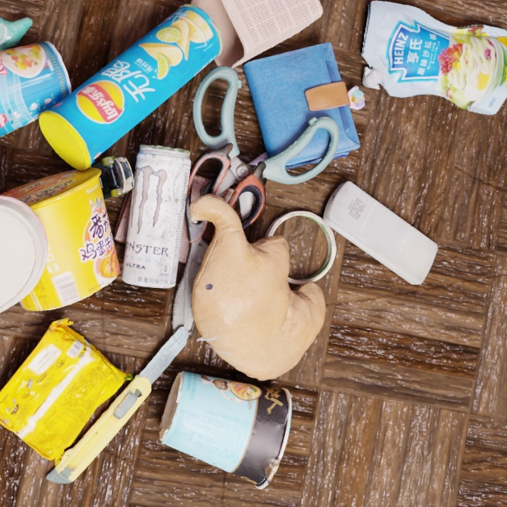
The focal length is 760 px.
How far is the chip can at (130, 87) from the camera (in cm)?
79.9
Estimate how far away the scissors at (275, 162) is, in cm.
82.7
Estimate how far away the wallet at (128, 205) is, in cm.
84.6
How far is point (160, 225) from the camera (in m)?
0.768
